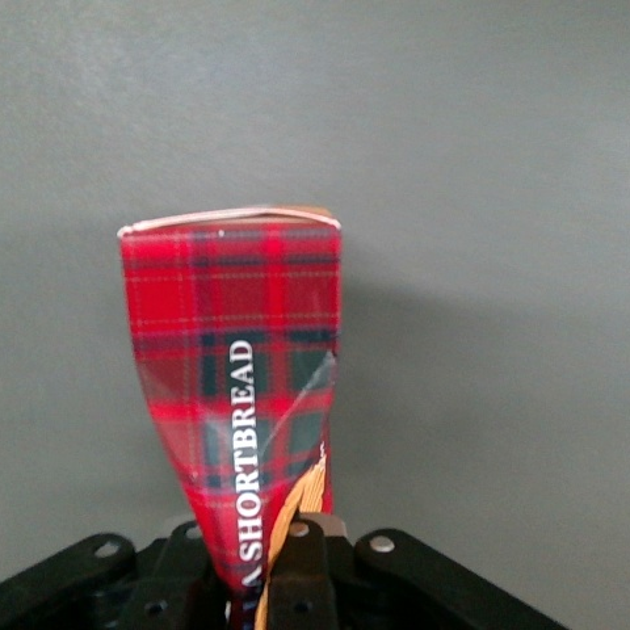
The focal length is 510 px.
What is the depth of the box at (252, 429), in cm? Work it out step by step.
Physical size ≈ 6.9 cm
Edge pixels: (226, 210), (269, 569)
Apparent size = √((269 - 226)² + (569 - 210)²) = 362 px
Distance = focal length × physical size / apparent size = 510 × 6.9 / 362 = 9.7 cm
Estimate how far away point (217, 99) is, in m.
0.215
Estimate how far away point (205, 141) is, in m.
0.219
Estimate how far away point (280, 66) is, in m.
0.213
